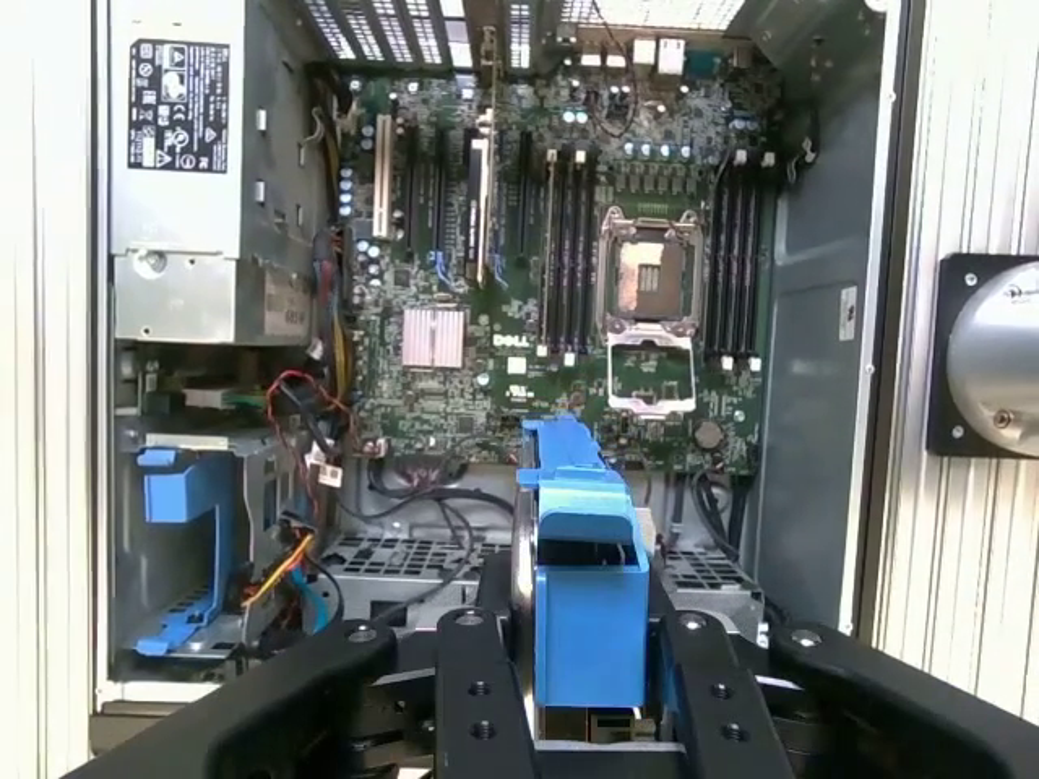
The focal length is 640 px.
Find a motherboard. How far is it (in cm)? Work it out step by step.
Position in the image: (560, 252)
Edge pixels: (352, 255), (768, 267)
Size in pixels = √((768 - 352)² + (267 - 255)²) = 416 px
Physical size ≈ 30.5 cm
Depth = focal length · physical size / size in pixels = 640 · 30.5 / 416 = 46.9 cm
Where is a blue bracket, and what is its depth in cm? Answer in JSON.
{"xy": [185, 490], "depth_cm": 34.7}
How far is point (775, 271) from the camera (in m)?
0.47
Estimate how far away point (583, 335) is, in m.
0.47
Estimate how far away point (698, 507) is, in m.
0.51
